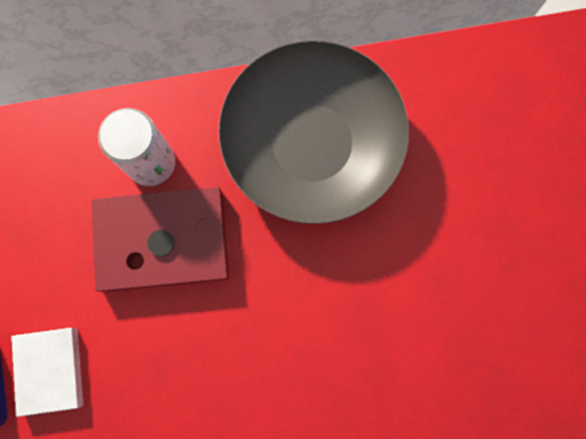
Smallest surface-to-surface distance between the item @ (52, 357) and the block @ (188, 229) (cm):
5
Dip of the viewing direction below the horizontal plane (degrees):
80
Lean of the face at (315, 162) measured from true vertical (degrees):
90
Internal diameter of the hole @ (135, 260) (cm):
2
